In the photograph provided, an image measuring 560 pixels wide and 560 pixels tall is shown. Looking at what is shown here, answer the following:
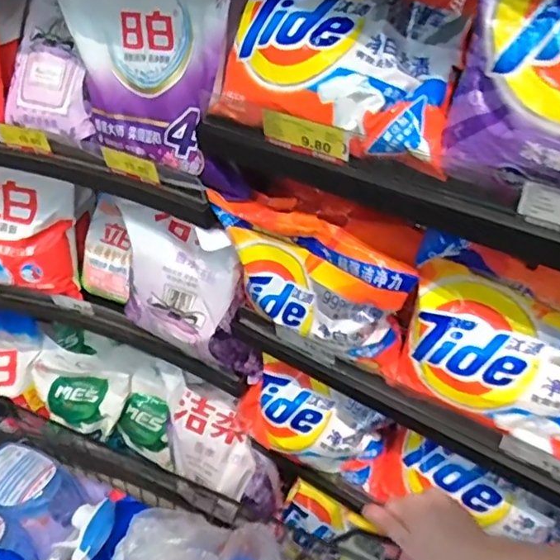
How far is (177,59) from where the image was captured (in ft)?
2.088

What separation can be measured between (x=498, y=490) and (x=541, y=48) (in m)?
0.599

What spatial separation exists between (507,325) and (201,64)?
1.397ft

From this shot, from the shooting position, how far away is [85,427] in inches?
55.17

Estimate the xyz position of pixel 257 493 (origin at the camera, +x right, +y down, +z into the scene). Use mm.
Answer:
(-46, 420, 1162)

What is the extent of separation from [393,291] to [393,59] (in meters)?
0.239

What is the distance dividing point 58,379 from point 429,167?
3.823ft

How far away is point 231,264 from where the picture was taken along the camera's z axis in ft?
2.569

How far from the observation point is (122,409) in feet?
4.474

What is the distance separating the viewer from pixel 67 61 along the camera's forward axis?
760mm

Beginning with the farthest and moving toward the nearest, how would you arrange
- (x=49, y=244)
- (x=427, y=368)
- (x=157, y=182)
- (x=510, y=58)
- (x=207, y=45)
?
1. (x=49, y=244)
2. (x=157, y=182)
3. (x=427, y=368)
4. (x=207, y=45)
5. (x=510, y=58)

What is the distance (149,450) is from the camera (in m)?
1.346

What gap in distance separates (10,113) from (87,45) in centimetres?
19.1

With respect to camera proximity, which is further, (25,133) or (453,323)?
(25,133)

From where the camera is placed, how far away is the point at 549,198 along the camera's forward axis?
0.444 m

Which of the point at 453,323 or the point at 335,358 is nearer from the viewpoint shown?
the point at 453,323

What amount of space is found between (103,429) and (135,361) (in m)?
0.191

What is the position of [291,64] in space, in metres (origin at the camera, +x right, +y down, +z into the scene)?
(0.010, -0.202, 0.531)

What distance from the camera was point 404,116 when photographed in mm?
494

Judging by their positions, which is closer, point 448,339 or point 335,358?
point 448,339

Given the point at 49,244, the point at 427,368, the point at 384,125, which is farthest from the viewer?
the point at 49,244

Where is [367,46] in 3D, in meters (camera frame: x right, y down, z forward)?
(0.078, -0.207, 0.507)

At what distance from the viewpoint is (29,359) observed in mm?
1397
